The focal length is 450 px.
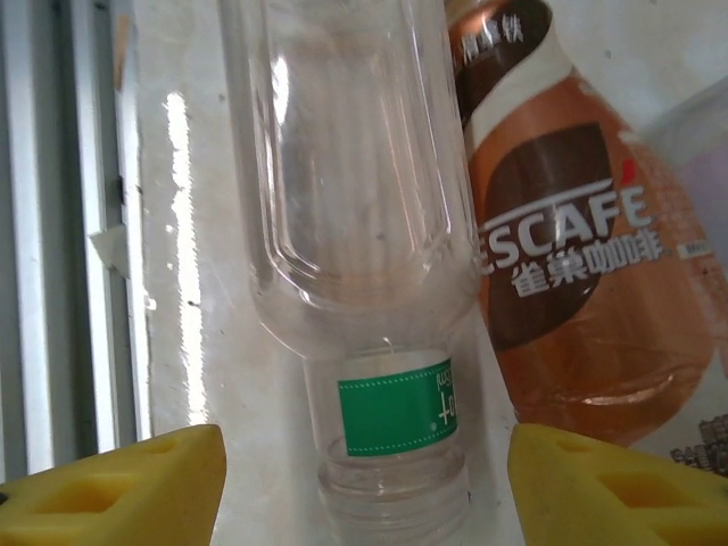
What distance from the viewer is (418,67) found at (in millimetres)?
157

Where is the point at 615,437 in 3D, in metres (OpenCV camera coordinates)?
(0.059, 0.038, 0.104)

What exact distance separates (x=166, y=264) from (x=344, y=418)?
3.42 inches

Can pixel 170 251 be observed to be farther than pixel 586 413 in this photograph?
Yes

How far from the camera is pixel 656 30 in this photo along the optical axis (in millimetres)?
160

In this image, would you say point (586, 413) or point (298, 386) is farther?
point (298, 386)

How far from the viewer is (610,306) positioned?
10.3cm

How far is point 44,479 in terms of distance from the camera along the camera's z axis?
0.223 ft

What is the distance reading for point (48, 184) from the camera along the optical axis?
154mm

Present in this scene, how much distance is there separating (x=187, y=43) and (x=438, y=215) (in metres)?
0.107

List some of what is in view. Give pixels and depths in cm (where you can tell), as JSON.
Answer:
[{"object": "brown coffee bottle", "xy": [569, 306], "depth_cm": 10.6}, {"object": "clear bottle", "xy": [352, 170]}]

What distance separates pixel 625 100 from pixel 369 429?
14.6 cm

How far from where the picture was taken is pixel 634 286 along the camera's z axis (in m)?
0.100

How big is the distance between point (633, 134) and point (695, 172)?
0.073 m

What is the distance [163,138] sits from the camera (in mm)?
155

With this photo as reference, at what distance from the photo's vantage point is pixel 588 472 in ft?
0.227

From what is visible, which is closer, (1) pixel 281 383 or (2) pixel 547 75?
(2) pixel 547 75

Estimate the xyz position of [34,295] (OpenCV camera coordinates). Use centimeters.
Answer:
(-11.3, 0.6, 15.2)
